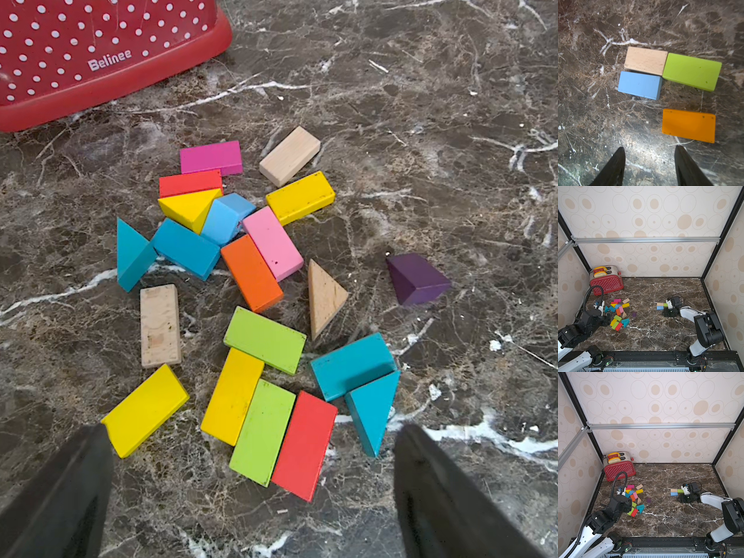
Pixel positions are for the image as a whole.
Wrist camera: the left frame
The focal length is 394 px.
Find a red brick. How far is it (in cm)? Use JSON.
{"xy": [303, 444], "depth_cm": 27.9}
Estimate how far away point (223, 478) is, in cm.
28.5
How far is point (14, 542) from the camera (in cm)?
6.1
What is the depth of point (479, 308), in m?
0.33
